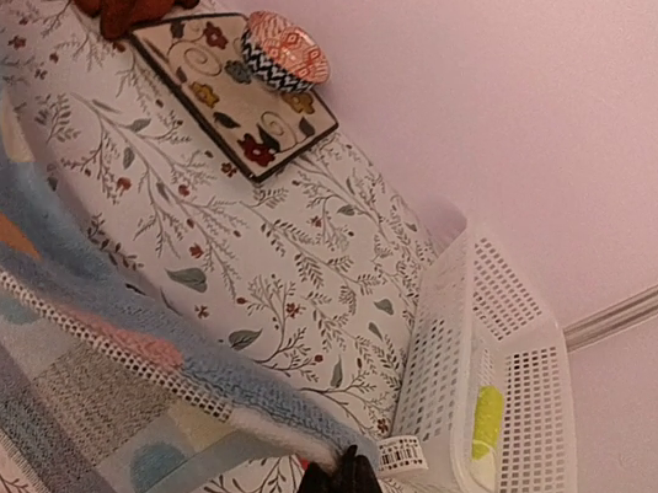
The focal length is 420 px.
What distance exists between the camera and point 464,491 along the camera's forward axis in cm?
24.0

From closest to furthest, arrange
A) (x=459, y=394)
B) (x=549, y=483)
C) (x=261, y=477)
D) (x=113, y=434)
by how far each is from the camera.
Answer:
(x=113, y=434), (x=261, y=477), (x=459, y=394), (x=549, y=483)

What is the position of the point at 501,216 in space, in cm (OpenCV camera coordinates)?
(24.0, -4.2, 55.2)

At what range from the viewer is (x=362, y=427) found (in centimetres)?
34.2

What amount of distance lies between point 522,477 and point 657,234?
385mm

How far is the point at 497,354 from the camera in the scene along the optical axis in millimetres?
569

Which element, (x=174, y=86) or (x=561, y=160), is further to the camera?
(x=561, y=160)

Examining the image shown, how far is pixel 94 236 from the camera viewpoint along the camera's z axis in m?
0.256

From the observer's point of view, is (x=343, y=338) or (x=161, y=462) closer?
(x=161, y=462)

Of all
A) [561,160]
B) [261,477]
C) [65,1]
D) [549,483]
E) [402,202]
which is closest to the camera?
[261,477]

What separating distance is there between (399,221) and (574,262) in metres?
0.273

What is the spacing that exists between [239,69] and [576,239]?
0.500 metres

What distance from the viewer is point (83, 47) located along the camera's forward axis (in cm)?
31.3

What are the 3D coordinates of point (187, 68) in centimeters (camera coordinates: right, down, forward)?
(-14.4, -18.3, 38.6)

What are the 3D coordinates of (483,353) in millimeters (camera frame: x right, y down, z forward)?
(219, 151, 552)

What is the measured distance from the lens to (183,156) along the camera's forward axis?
0.347 metres

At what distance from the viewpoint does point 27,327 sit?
18.9 cm

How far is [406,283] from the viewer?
49.8cm

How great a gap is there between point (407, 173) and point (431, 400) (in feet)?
1.091

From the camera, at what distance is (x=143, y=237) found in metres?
0.284

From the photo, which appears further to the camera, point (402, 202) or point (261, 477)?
point (402, 202)

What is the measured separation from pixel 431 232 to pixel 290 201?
0.264 m

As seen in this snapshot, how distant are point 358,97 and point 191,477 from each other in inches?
18.72
